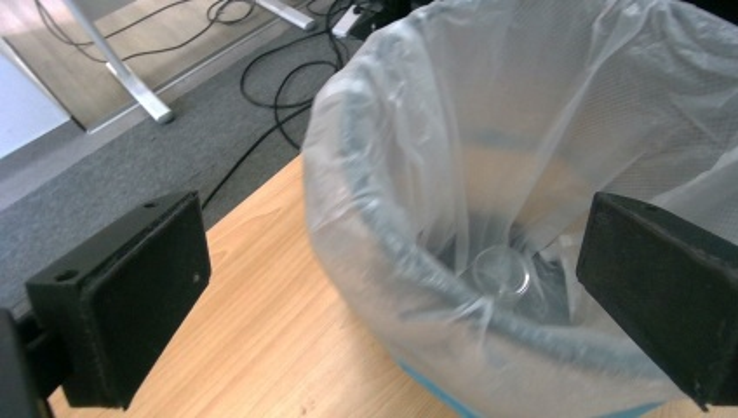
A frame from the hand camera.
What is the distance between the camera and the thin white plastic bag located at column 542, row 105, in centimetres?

29

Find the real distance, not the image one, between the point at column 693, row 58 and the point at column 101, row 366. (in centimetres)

30

